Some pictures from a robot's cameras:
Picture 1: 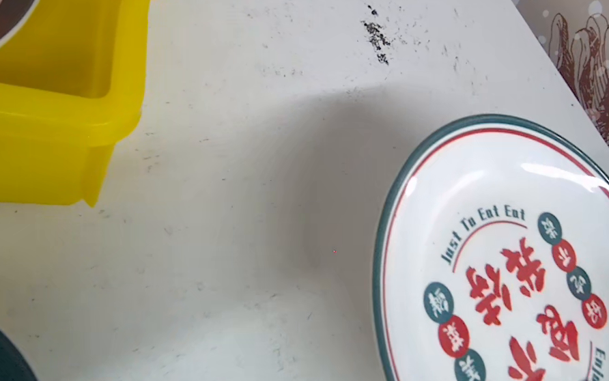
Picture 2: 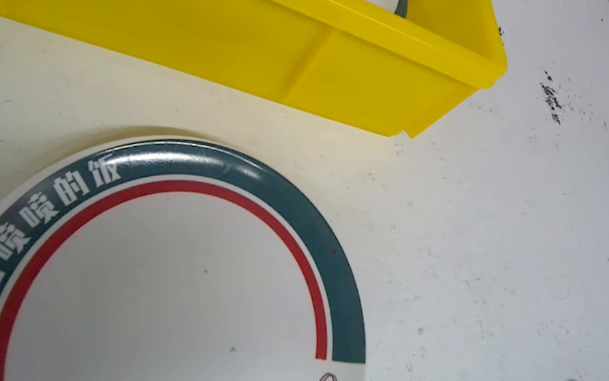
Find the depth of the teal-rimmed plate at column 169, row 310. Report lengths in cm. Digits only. 22.1
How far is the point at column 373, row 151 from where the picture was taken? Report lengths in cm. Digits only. 32.2
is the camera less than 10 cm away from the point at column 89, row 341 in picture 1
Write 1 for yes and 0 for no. 0
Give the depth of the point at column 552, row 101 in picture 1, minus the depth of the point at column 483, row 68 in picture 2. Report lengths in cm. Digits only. 26.2
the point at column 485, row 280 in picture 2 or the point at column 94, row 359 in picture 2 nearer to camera point at column 94, row 359 in picture 2
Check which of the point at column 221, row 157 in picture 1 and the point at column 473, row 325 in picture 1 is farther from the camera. point at column 221, row 157 in picture 1
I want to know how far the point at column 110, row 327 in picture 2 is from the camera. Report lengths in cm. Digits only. 20.8
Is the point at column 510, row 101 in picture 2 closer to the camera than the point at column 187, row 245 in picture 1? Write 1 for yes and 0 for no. 0
